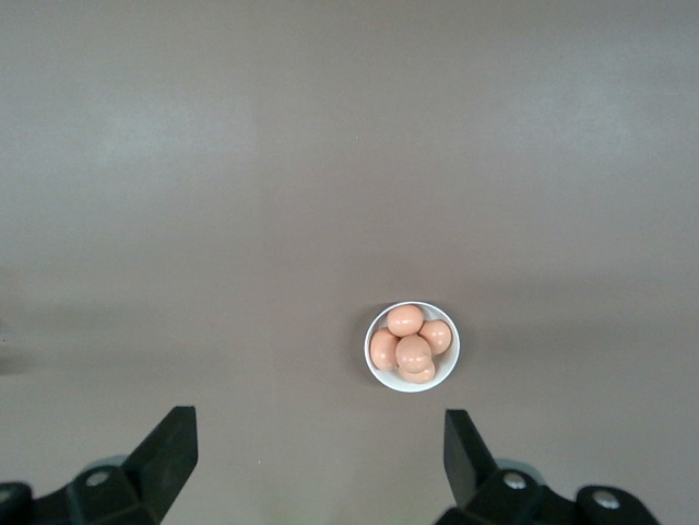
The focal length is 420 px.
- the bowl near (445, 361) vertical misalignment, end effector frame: 11 centimeters down
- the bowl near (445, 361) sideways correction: 13 centimeters right
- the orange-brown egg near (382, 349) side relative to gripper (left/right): right
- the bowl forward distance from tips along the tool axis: 37 centimeters
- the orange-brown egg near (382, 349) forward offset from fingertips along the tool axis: 35 centimeters
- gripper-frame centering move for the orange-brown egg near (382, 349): 5 centimeters right, then 9 centimeters down
